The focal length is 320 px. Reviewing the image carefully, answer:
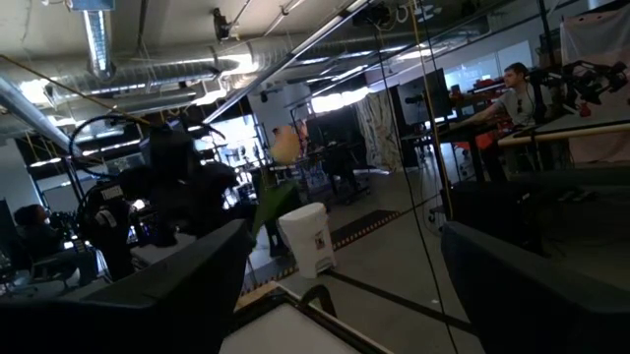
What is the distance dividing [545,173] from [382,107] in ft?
10.540

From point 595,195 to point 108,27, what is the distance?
4.757 meters

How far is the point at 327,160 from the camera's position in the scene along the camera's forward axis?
5.180 meters

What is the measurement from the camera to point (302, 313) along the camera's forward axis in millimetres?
862

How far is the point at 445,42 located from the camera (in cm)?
479.6

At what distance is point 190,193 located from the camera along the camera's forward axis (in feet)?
1.504

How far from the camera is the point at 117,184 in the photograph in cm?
52.4

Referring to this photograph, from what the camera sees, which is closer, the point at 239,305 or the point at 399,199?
the point at 239,305

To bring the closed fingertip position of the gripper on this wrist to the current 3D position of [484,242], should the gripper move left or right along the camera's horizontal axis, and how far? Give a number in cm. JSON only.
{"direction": "right", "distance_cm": 3.4}

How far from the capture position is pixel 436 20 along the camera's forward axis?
4754 millimetres

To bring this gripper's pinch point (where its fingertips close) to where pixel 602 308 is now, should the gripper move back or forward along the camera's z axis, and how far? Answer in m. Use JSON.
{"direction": "back", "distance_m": 0.054}

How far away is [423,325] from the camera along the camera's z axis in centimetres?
197.1

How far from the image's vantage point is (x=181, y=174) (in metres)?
0.480

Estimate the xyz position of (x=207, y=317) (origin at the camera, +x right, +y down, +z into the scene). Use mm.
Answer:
(-26, 33, 75)

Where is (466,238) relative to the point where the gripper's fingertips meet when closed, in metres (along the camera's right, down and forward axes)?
(0.031, -0.001, -0.019)

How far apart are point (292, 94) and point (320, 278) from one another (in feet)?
10.341

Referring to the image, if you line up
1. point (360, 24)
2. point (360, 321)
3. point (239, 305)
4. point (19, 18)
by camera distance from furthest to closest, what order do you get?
1. point (360, 24)
2. point (19, 18)
3. point (360, 321)
4. point (239, 305)

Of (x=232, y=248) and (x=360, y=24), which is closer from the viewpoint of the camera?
(x=232, y=248)

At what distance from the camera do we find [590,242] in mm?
2214

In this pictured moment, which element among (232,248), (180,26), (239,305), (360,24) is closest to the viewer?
(232,248)

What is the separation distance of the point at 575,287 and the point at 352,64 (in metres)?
5.534

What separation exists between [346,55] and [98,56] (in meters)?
3.375

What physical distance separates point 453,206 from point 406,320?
968 millimetres

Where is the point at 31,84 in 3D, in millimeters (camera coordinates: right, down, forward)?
(-3067, -1008, 3411)

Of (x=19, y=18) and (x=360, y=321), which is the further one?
(x=19, y=18)

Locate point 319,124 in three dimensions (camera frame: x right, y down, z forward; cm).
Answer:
(3.5, -86.1, 515.8)

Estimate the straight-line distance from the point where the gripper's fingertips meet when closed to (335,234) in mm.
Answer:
3874
